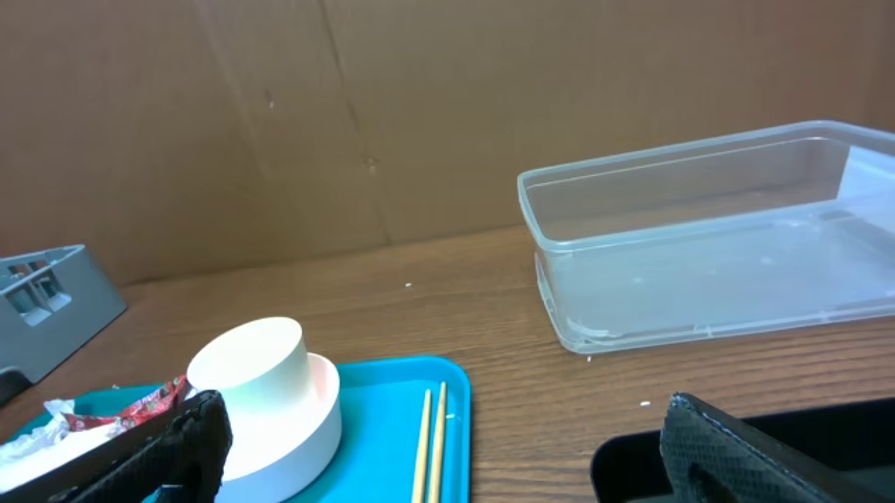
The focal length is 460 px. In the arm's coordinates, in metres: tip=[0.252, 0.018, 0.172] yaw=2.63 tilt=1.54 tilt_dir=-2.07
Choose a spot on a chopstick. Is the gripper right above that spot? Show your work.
Chopstick: at (427, 400)
Spot straight below the gripper: below the image
Error right in the image: about -0.052 m
Error up in the image: about 0.197 m
Image right, in the arm's axes = (cos(yaw), sin(yaw)) = (cos(2.63), sin(2.63)) = (-0.872, 0.490)
Image up, in the arm's axes = (-sin(yaw), cos(yaw)) = (-0.490, -0.872)
Move = error right * image right + error up * image up = -0.052 * (-0.872, 0.490) + 0.197 * (-0.490, -0.872) = (-0.051, -0.197) m
Goal = tip + move = (0.252, 0.018) + (-0.051, -0.197) = (0.201, -0.179) m
Length of the move = sqrt((-0.051)^2 + (-0.197)^2) = 0.203 m
Lined up (within 0.02 m)? 0.203 >= 0.02, so no
